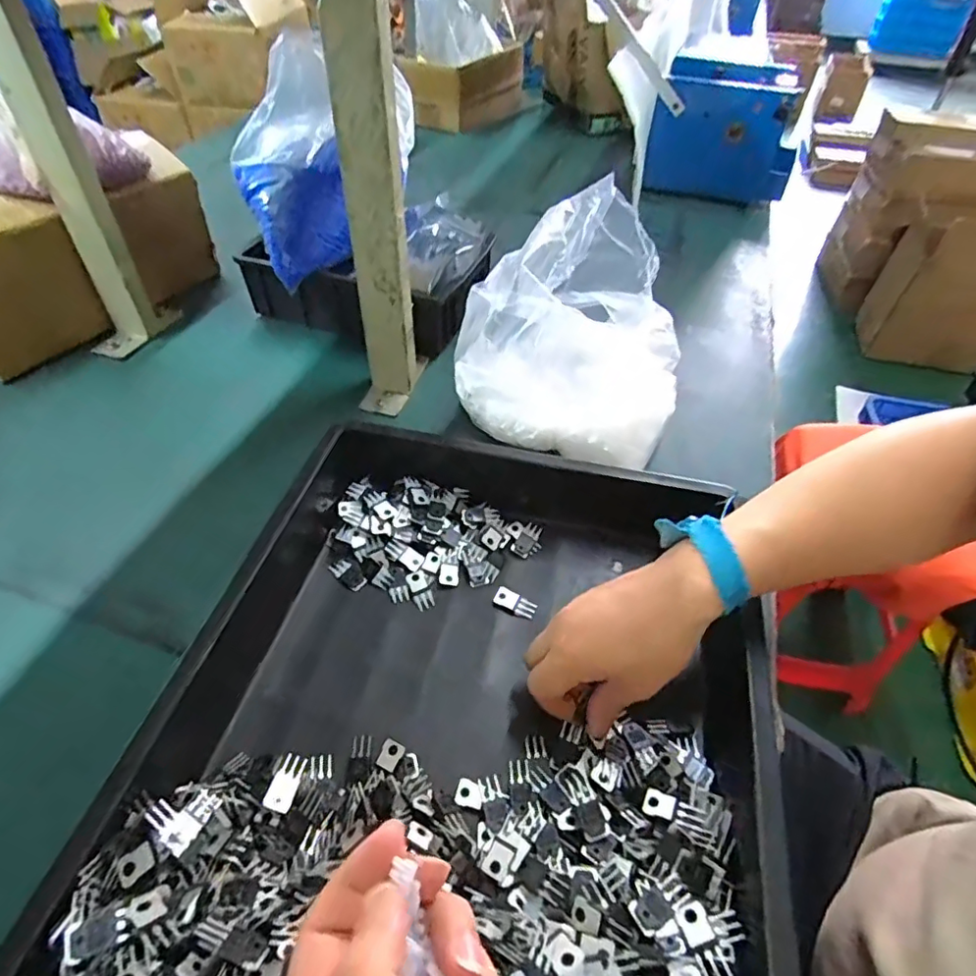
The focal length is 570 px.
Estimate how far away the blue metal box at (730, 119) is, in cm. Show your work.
Endpoints: (648, 134), (795, 152)
Physical size ≈ 26.6 cm
Apparent size = √((795 − 648)² + (152 − 134)²) = 148 px
Distance from the camera = focal length × physical size ÷ apparent size = 570 × 26.6 ÷ 148 = 102.4 cm
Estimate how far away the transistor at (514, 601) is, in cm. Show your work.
Endpoints: (494, 594), (534, 614)
Physical size ≈ 3.7 cm
Apparent size = √((534 − 494)² + (614 − 594)²) = 45 px
Distance from the camera = focal length × physical size ÷ apparent size = 570 × 3.7 ÷ 45 = 46.9 cm
